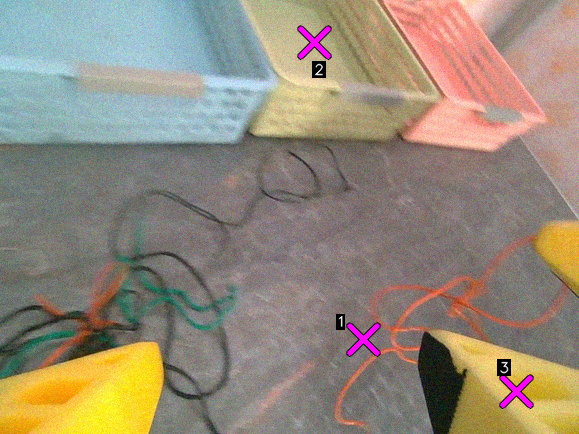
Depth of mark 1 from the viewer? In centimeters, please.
It's roughly 29.3 cm from the lens.
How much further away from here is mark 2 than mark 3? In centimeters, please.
Depth difference is 42.8 cm.
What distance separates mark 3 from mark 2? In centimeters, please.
approx 51.3 cm
